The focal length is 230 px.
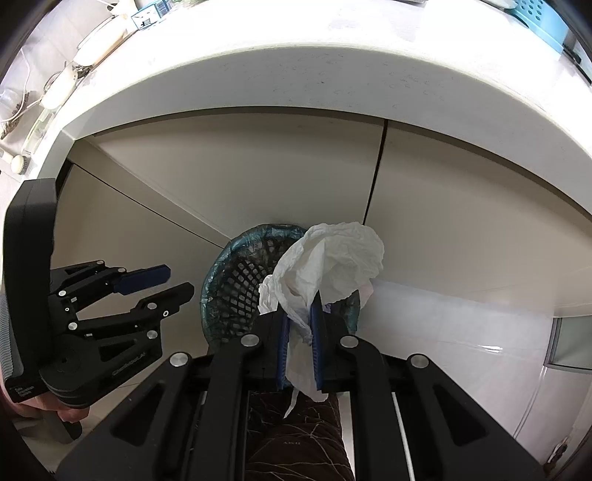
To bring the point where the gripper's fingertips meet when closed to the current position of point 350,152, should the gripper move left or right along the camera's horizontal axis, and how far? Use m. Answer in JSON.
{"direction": "right", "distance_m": 0.035}

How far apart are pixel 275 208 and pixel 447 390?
0.316 meters

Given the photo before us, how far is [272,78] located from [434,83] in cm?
7.1

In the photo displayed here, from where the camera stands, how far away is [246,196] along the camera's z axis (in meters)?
0.320

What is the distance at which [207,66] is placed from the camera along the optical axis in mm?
81

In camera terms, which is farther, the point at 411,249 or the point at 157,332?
the point at 411,249

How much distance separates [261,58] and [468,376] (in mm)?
1068

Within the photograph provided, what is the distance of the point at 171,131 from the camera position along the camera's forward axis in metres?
0.181

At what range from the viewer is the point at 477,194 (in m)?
0.137

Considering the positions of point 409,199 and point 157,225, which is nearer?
point 409,199

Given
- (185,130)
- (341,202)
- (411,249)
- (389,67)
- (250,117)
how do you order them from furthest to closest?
(411,249), (341,202), (185,130), (250,117), (389,67)

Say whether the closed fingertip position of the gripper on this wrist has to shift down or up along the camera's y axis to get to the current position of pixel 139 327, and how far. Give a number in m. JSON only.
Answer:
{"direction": "down", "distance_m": 0.020}

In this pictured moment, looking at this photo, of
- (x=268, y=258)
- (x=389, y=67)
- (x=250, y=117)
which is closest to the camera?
(x=389, y=67)

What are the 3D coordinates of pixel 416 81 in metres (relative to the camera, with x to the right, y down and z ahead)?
(0.045, -0.062, 0.064)

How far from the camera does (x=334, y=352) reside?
0.074 meters

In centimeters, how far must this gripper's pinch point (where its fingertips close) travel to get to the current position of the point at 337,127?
11.3

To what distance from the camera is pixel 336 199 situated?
245mm

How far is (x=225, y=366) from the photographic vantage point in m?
0.062

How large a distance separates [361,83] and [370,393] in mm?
110

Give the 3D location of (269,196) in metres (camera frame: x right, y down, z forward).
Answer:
(-0.041, -0.059, 0.295)

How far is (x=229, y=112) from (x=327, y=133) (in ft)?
0.241

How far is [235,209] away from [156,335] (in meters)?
0.317

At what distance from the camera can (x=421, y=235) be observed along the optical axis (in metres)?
0.258

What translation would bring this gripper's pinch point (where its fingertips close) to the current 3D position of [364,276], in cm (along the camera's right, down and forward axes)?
(3.9, -1.4, 1.0)

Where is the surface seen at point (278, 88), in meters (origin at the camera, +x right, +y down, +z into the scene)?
(-0.011, -0.073, 0.091)

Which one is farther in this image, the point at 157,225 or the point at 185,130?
the point at 157,225

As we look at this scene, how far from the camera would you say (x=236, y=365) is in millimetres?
62
